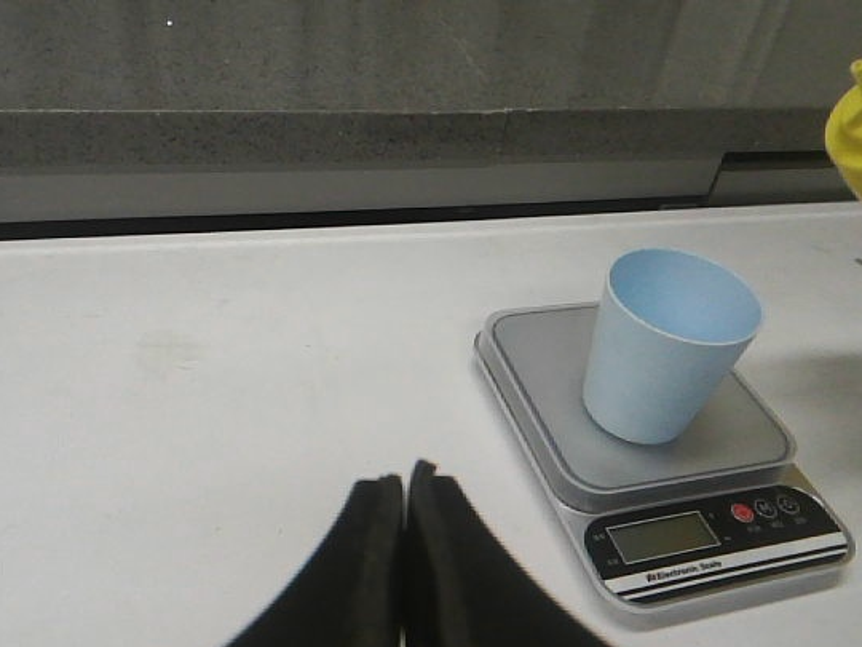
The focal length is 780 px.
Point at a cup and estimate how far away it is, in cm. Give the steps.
Position in the image: (677, 318)
Edge pixels: (616, 435), (703, 259)
Apparent size = √((703 - 616)² + (435 - 259)²) = 196 px
Physical size ≈ 10.1 cm
Depth = focal length · physical size / apparent size = 780 · 10.1 / 196 = 40.2 cm
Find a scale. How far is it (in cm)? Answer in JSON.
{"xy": [709, 518], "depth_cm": 40.2}
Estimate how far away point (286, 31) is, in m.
0.646
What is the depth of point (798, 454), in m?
0.475
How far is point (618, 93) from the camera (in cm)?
62.4
